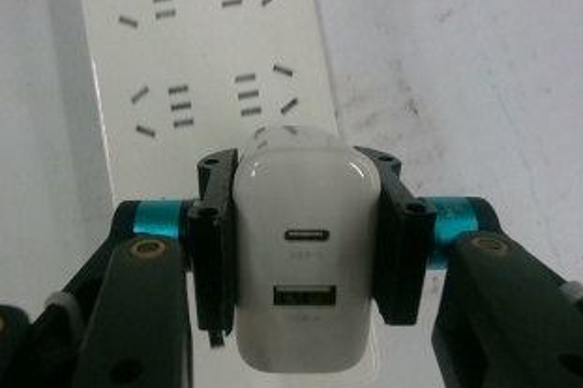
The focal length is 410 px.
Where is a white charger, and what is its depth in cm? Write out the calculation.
Location: (308, 182)
Endpoints: (239, 250), (373, 250)
Span in pixels = 373 - 239 = 134 px
True span ≈ 3.2 cm
Depth = focal length × true span / span in pixels = 410 × 3.2 / 134 = 9.8 cm
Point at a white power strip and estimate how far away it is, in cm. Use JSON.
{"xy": [205, 47], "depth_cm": 15.1}
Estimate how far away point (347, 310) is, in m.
0.099
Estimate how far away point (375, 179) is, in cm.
9.2
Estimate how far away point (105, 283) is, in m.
0.066
